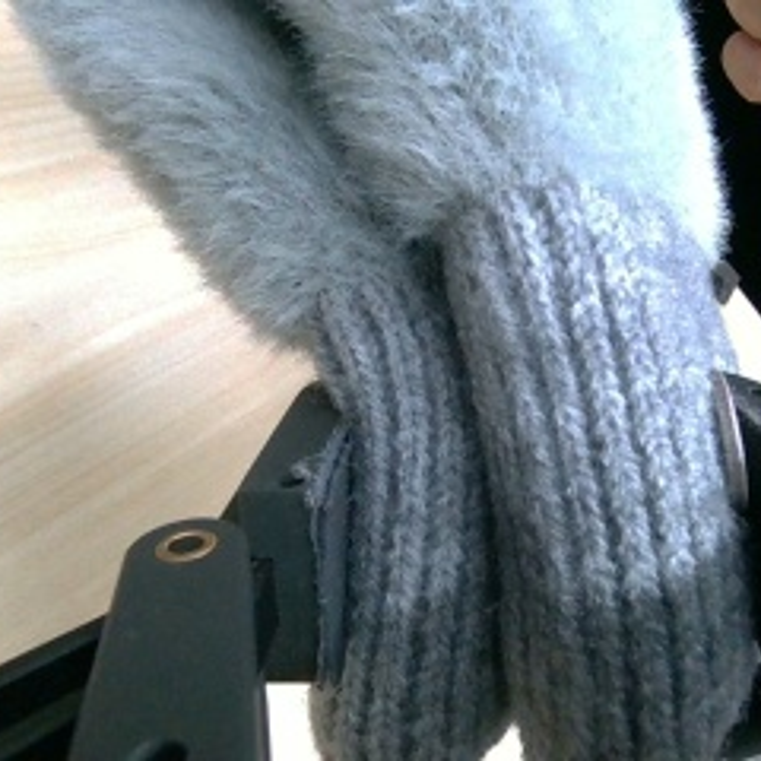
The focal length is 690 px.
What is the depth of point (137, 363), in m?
0.22
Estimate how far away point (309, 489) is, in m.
0.07
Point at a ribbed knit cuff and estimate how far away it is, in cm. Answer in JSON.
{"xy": [578, 277], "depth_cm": 7.8}
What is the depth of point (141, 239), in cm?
23.5
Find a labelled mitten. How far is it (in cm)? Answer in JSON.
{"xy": [175, 71], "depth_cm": 8.5}
